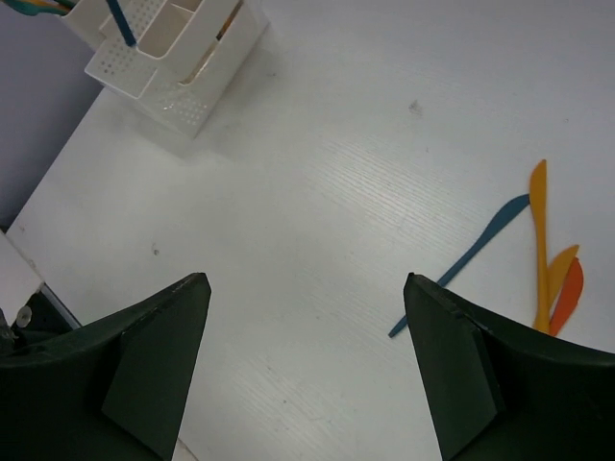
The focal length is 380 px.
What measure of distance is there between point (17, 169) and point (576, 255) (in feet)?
2.508

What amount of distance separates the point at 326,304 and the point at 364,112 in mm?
217

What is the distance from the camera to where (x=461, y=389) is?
0.308 ft

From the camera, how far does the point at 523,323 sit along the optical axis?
31.9cm

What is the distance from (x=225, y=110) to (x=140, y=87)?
14.1 centimetres

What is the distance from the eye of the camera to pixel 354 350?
1.188ft

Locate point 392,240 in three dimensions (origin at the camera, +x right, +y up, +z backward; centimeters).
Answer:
(8.8, -1.2, -37.7)

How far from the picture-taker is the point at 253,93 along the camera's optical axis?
493 mm

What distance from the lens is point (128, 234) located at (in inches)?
19.92

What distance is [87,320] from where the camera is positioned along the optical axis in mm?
492

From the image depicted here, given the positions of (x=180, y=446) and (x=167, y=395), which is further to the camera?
(x=180, y=446)

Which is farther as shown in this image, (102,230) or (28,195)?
(28,195)

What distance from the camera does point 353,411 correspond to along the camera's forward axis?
0.348m

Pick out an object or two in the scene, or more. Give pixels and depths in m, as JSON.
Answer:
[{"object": "orange knife", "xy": [539, 226], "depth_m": 0.332}, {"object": "blue knife", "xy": [494, 227], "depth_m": 0.346}]

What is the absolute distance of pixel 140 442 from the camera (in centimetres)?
9.1

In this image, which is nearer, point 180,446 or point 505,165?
point 505,165

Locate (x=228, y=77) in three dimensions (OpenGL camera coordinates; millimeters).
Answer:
(-95, 191, -474)

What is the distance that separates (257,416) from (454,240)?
0.260 metres
